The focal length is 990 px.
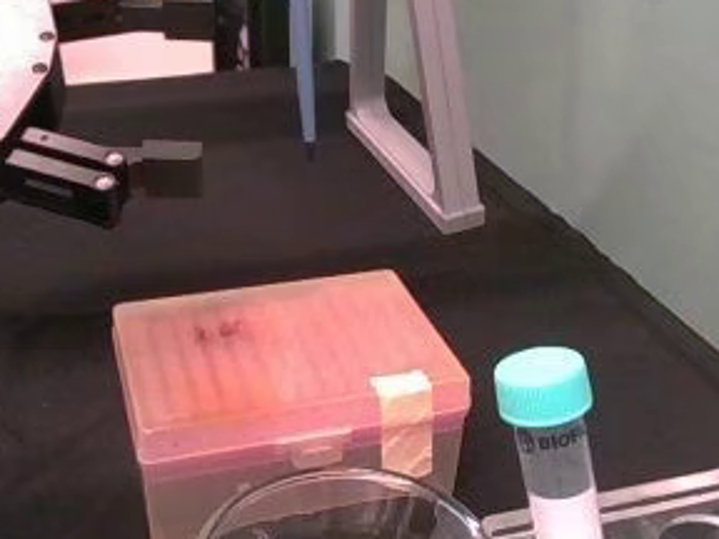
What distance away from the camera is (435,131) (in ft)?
1.750

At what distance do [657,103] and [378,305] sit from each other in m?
0.595

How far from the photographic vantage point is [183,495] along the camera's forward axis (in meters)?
0.327

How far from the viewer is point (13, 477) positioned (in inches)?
14.33

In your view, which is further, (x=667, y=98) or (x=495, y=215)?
(x=667, y=98)

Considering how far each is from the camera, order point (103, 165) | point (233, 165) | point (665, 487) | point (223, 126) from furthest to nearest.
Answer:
point (223, 126) > point (233, 165) > point (103, 165) > point (665, 487)

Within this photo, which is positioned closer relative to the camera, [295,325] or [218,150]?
[295,325]

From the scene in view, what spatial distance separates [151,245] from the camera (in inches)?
20.57

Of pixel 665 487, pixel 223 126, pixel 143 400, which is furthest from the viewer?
pixel 223 126

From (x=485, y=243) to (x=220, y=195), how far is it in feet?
0.516

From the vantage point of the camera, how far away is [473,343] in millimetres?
457

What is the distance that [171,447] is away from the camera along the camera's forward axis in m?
0.319

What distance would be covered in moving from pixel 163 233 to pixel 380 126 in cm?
17.5

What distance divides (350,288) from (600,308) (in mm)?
153

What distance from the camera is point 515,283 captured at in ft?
1.658

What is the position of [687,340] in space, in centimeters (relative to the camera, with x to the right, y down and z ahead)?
(15.4, 3.3, 46.8)

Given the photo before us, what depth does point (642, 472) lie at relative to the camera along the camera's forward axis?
386mm

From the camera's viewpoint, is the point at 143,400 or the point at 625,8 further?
the point at 625,8

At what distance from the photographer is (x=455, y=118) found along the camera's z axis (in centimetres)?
53.5

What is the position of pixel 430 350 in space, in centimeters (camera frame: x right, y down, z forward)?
(2.6, 3.0, 36.3)

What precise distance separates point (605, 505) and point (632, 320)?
23.1 centimetres

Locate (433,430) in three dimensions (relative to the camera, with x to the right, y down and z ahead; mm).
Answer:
(26, 57, 353)

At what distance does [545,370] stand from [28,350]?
0.919 ft
